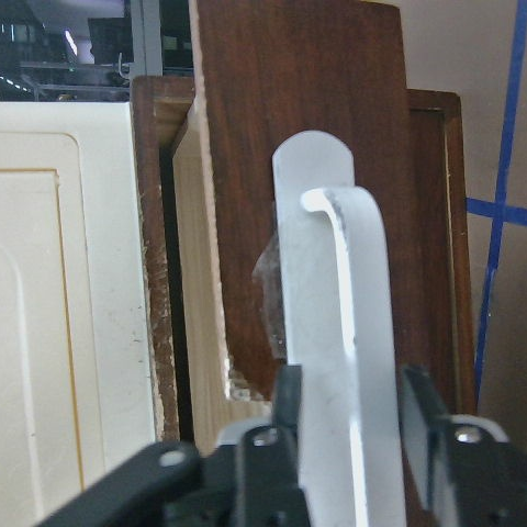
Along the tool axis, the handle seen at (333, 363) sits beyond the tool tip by 9 mm.
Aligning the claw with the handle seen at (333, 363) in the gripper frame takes 5 mm to the left and 4 mm up.
